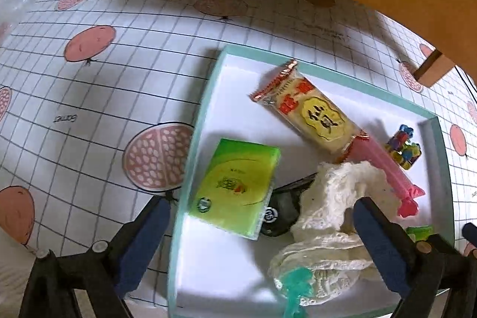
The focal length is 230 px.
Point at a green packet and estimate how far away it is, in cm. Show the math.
Pixel: (234, 190)
Edge pixels: (221, 228), (248, 142)
Apparent size = √((248 − 221)² + (228 − 142)²) = 90 px
True size ≈ 6.4 cm
Distance from the camera = focal length × true size ÷ apparent size = 230 × 6.4 ÷ 90 = 16.4 cm
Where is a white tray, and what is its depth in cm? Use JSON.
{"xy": [220, 286], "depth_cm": 14.4}
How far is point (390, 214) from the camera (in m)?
0.15
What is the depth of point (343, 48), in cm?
29.7
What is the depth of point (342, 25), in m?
0.33
